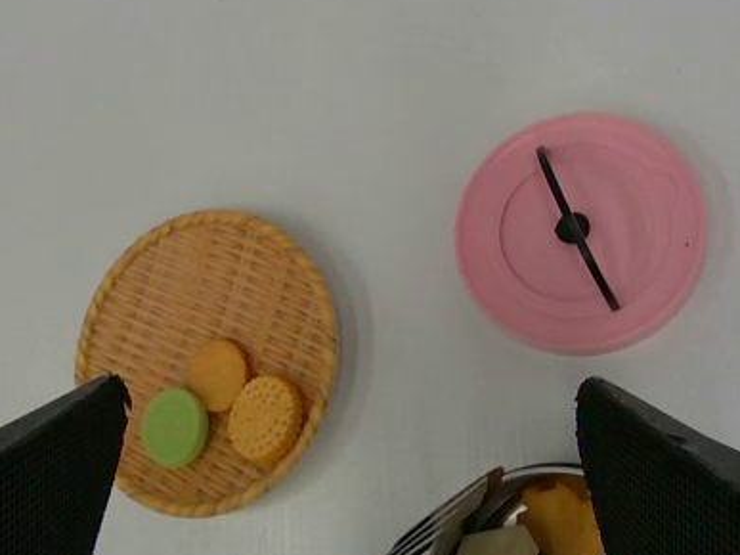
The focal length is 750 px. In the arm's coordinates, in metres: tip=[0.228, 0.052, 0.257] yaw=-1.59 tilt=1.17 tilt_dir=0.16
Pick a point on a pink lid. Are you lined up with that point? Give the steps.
Pink lid: pixel (624, 177)
Spot straight below the gripper: (540, 445)
Gap right in the image ≈ 0.051 m
Gap up in the image ≈ 0.130 m
Image right, in the arm's axes = (cos(yaw), sin(yaw)) = (cos(-1.59), sin(-1.59)) = (-0.019, -1.000)
Image up, in the arm's axes = (-sin(yaw), cos(yaw)) = (1.000, -0.019)
Move = gap right × image right + gap up × image up = 0.051 × (-0.019, -1.000) + 0.130 × (1.000, -0.019) = (0.129, -0.053) m
New position = tip + move = (0.228, 0.052) + (0.129, -0.053) = (0.357, -0.001) m
Length of the move = √(0.129² + (-0.053)²) = 0.139 m
Lined up (within 0.02 m)? 0.139 ≥ 0.02, so no
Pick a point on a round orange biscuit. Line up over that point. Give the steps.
Round orange biscuit: pixel (268, 412)
Spot straight below the gripper: (540, 445)
Gap right in the image ≈ -0.139 m
Gap up in the image ≈ 0.018 m
Image right, in the arm's axes = (cos(yaw), sin(yaw)) = (cos(-1.59), sin(-1.59)) = (-0.019, -1.000)
Image up, in the arm's axes = (-sin(yaw), cos(yaw)) = (1.000, -0.019)
Move = gap right × image right + gap up × image up = -0.139 × (-0.019, -1.000) + 0.018 × (1.000, -0.019) = (0.021, 0.139) m
New position = tip + move = (0.228, 0.052) + (0.021, 0.139) = (0.249, 0.191) m
Length of the move = √(0.021² + 0.139²) = 0.141 m
Lined up before moving (within 0.02 m)? 0.141 ≥ 0.02, so no
